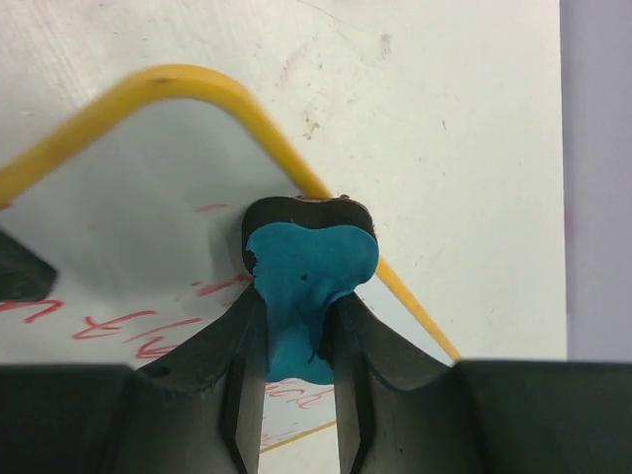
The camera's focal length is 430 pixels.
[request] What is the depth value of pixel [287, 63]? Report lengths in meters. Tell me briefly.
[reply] Looks like 0.301 metres.
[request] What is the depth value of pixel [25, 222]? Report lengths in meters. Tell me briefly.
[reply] Looks like 0.106 metres.
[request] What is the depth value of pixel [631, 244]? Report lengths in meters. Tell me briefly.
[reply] Looks like 0.543 metres.
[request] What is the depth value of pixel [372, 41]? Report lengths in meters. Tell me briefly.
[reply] Looks like 0.338 metres.
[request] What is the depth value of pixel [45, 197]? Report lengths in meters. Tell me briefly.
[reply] Looks like 0.102 metres.
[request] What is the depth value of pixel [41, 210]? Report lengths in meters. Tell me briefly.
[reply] Looks like 0.105 metres.
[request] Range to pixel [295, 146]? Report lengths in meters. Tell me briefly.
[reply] Maybe 0.323 metres.
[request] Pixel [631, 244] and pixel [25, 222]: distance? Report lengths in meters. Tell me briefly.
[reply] Roughly 0.643 metres.
